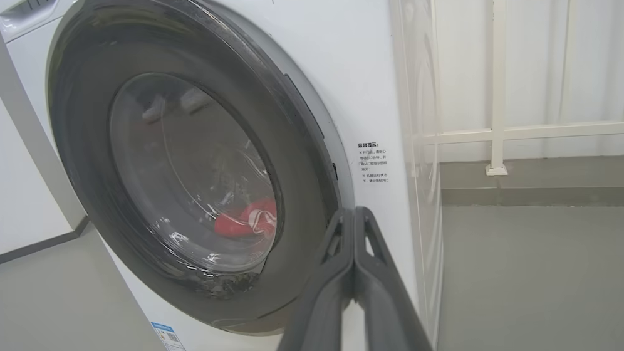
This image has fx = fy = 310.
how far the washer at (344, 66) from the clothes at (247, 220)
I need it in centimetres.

33.0 centimetres.

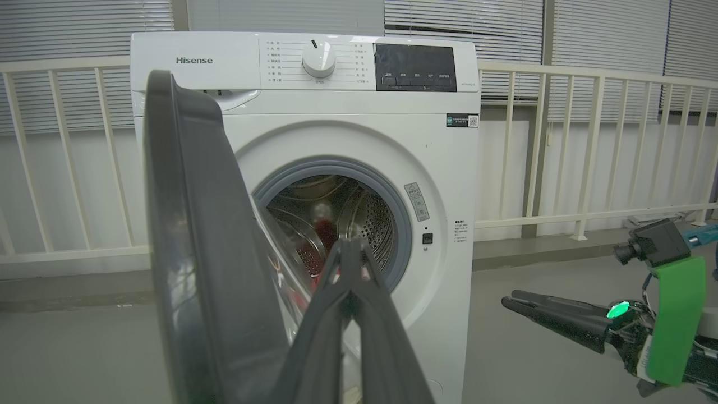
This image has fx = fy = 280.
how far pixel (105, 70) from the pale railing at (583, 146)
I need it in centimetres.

202.6 centimetres.

